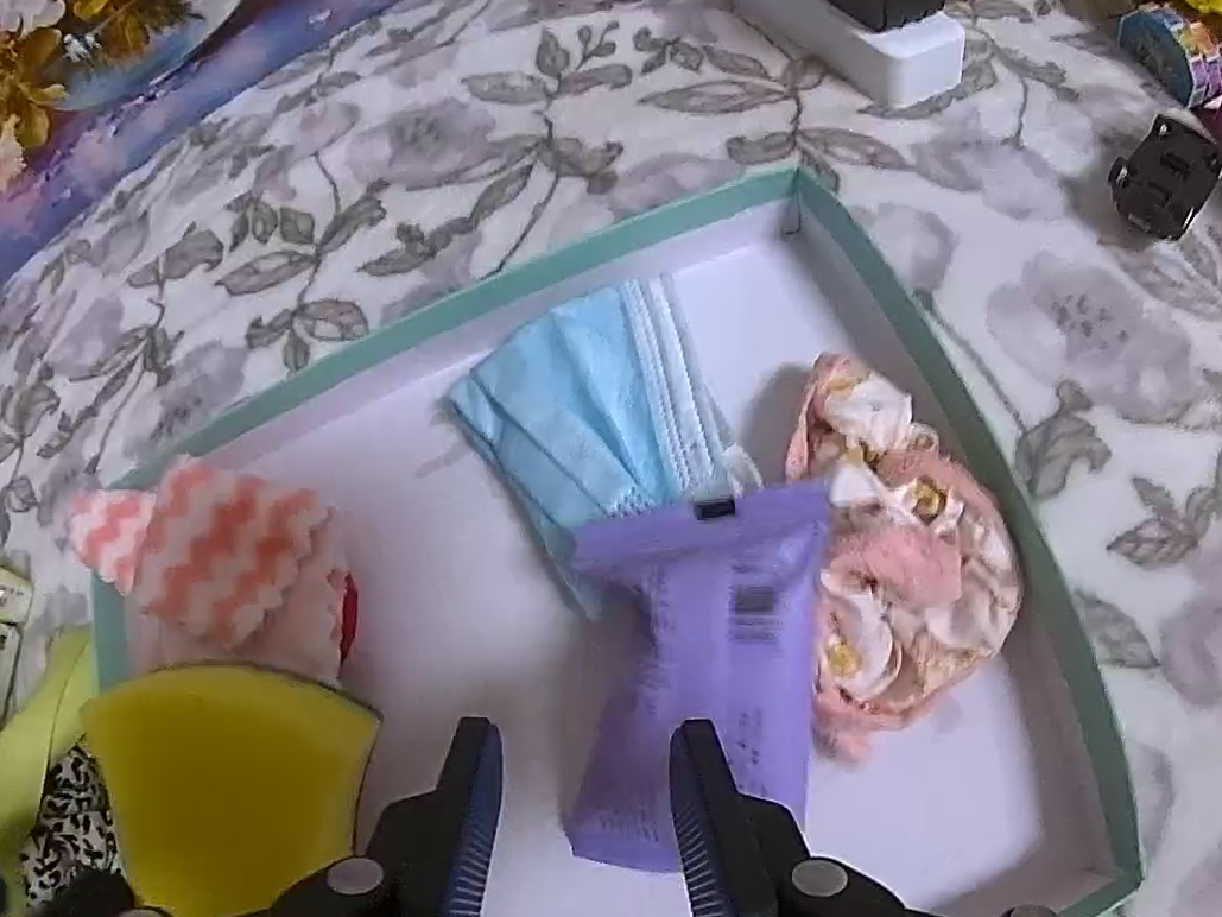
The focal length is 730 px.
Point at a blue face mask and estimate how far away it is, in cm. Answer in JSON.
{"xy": [594, 415], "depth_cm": 19.9}
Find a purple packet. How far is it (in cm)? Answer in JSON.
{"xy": [726, 581], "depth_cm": 16.1}
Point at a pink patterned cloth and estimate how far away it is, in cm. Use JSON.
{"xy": [230, 564], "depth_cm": 19.7}
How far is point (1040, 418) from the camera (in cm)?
19.3
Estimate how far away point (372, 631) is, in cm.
23.0
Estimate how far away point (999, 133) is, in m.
0.226
